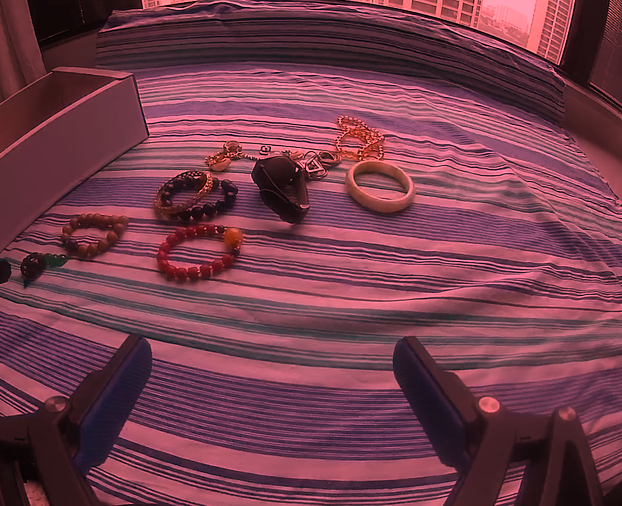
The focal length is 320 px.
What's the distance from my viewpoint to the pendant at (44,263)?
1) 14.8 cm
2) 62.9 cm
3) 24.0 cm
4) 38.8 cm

3

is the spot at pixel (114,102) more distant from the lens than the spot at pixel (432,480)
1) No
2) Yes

2

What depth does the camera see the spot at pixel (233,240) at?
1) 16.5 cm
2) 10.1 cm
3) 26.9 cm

3

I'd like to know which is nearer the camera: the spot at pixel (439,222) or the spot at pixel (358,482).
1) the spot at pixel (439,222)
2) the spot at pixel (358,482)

2

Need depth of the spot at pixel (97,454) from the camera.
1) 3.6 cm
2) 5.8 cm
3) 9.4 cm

2

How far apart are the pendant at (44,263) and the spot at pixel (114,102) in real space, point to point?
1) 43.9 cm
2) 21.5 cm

2

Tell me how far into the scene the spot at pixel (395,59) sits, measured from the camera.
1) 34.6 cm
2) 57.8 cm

2

